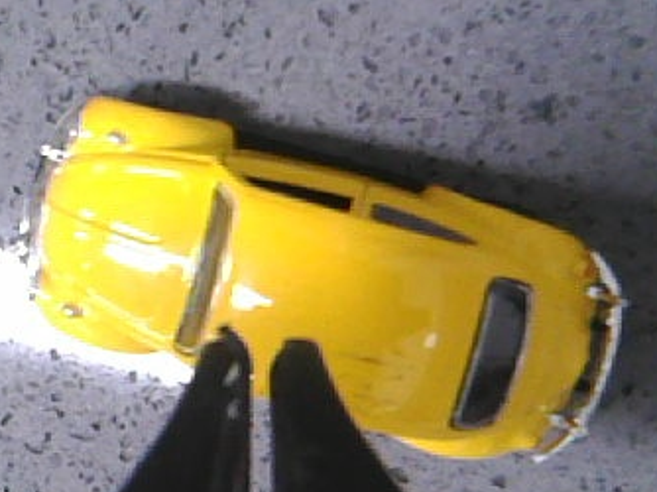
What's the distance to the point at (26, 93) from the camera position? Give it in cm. 19.7 centimetres
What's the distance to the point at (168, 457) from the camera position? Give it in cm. 8.8 centimetres
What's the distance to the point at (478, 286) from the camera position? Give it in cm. 16.7 centimetres
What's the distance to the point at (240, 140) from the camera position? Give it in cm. 19.2 centimetres
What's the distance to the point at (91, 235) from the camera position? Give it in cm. 17.6 centimetres
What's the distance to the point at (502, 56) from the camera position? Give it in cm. 19.1 centimetres
